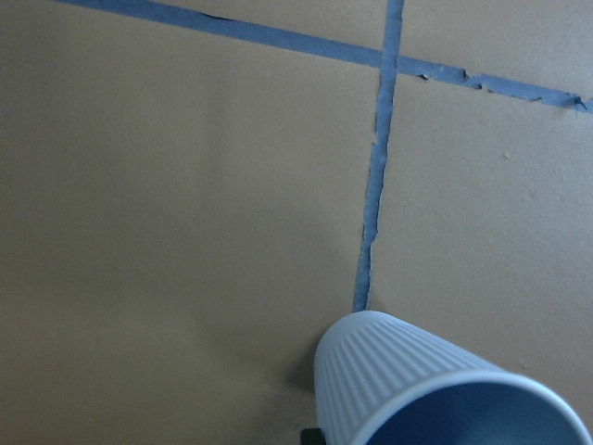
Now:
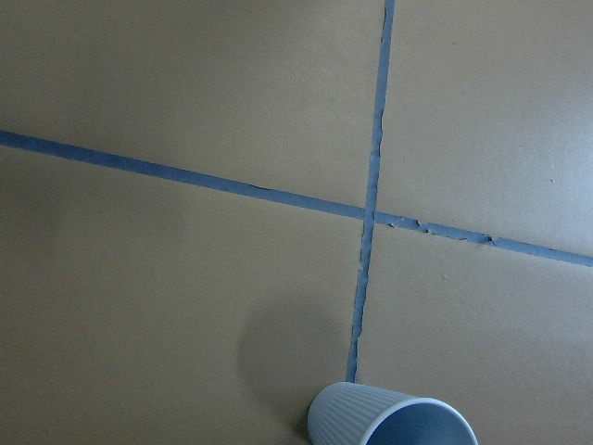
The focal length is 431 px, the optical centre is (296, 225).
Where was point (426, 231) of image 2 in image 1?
[479, 87]
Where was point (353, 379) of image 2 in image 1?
[365, 301]
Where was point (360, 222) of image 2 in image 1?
[375, 71]
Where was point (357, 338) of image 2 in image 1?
[370, 243]
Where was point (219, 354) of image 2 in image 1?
[161, 263]
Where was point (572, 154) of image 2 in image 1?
out of view
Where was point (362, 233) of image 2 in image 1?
[378, 88]
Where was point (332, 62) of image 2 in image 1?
out of view
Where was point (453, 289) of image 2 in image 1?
[519, 174]
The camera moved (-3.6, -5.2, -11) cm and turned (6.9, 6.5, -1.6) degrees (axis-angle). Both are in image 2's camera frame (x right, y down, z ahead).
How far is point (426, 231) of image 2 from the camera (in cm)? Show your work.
Match in image 1: (479, 87)
Lens distortion: small
Corrected for the turn = (479, 87) rotated by (-6.9, -6.5, 1.6) degrees = (422, 151)
Disparity in y = 151 - 231 = -80 px
Pixels from centre = 151 - 225 = -74 px
Depth = (focal length * move down - pixels from centre * move ahead) / disparity = (431 * (-5.2) - (-74) * (-11)) / (-80) = (-2241.2 - 814) / (-80) = -3055.2 / (-80) = 38.2 cm
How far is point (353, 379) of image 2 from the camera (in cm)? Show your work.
Match in image 1: (365, 301)
Lens distortion: small
Corrected for the turn = (365, 301) rotated by (-6.9, -6.5, 1.6) degrees = (314, 356)
Disparity in x = 314 - 353 = -39 px
Pixels from centre = 314 - 296 = 18 px
Depth = (focal length * move right - pixels from centre * move ahead) / disparity = (431 * (-3.6) - 18 * (-11)) / (-39) = (-1551.6 - (-198)) / (-39) = -1353.6 / (-39) = 34.7 cm
